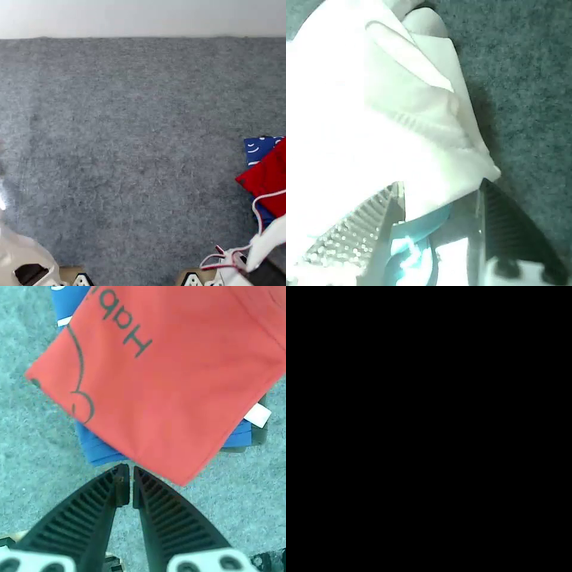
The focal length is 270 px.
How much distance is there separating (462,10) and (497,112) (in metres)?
0.077

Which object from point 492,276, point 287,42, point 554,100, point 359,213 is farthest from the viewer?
point 287,42

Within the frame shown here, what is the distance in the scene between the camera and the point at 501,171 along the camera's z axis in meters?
0.185

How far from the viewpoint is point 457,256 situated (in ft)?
0.638

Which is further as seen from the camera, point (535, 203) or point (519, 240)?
point (535, 203)

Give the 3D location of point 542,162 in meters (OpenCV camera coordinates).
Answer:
(0.074, 0.013, 0.179)

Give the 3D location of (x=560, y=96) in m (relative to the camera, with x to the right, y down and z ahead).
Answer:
(0.084, -0.030, 0.176)

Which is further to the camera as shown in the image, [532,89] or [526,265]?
[532,89]

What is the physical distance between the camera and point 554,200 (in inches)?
7.01

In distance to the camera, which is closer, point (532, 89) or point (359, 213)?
point (359, 213)

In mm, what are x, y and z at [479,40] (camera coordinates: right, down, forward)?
(35, -72, 189)

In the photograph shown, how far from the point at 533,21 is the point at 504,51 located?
0.026 m

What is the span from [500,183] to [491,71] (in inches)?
3.06

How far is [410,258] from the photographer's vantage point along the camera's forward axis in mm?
186

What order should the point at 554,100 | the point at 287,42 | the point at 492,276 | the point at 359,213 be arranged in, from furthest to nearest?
the point at 287,42, the point at 554,100, the point at 359,213, the point at 492,276

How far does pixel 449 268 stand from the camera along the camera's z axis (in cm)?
19.6

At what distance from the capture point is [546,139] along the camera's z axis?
17.8 cm

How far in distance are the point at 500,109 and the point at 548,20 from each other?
6.4 cm

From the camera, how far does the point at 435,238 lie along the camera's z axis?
19.8 centimetres

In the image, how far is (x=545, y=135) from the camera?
178 mm

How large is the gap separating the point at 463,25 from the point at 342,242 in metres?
0.164

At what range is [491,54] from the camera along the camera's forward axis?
0.187 m

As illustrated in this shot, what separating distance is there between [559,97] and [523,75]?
0.026 m
